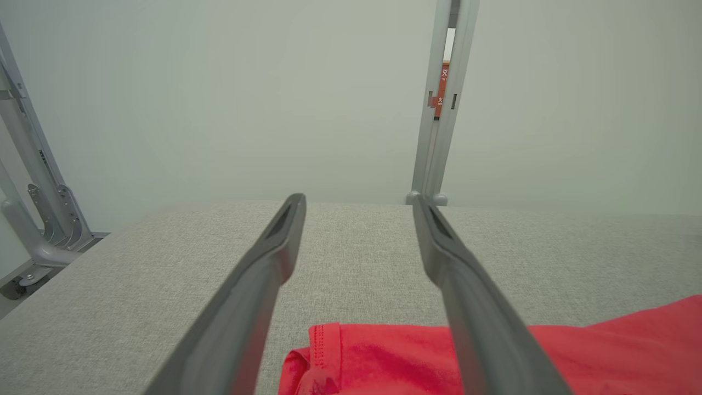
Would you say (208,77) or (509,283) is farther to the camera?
(208,77)

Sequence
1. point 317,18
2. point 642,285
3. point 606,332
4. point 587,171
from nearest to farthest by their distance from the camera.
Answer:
1. point 606,332
2. point 642,285
3. point 317,18
4. point 587,171

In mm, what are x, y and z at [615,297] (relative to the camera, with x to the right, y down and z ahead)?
(259, 109, 251)

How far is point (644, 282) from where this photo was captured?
27.0 cm

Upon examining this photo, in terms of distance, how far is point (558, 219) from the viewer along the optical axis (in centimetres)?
40.1

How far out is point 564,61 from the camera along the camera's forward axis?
0.57 metres

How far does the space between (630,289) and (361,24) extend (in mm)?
601

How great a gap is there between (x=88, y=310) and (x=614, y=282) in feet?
1.71

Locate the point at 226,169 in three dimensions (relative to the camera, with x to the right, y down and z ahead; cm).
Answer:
(-33.1, -4.7, 70.7)

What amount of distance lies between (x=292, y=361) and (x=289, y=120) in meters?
0.56

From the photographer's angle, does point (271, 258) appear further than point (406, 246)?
No

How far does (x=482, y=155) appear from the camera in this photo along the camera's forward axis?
677 millimetres

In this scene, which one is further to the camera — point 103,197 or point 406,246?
point 103,197

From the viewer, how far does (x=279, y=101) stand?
0.63 meters

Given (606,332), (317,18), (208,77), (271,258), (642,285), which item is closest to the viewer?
(271,258)

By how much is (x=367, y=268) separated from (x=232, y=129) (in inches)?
21.28

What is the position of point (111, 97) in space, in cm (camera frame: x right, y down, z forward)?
(-57.8, -21.4, 62.2)

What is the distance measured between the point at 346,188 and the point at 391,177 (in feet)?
0.41

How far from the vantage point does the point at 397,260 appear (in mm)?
294

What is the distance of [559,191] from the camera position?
2.360 feet

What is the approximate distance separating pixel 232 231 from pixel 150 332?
14.3cm

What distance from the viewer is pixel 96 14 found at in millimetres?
543

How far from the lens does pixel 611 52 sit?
0.56m
